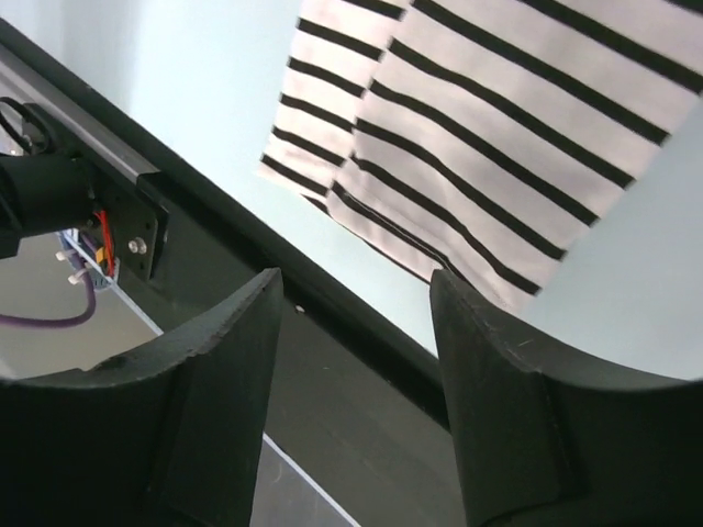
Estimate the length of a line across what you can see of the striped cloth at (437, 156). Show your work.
True span ~ 20.8 cm
Edge pixels: (264, 156), (653, 156)
Apparent span = 653 - 264 = 389 px
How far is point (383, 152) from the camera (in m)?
0.22
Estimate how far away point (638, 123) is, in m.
0.16
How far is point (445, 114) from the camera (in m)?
0.20
